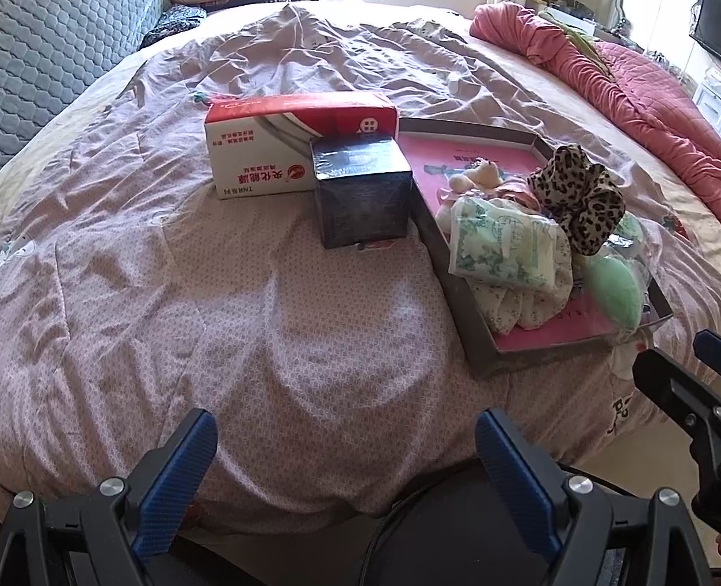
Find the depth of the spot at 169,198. Looks like 312 millimeters.
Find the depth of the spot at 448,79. Looks like 586 millimeters.
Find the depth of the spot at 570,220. Looks like 237 millimeters.
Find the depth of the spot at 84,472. Looks like 162 millimeters.
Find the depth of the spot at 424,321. Looks like 248 millimeters.
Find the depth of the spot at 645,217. Looks like 386 millimeters.
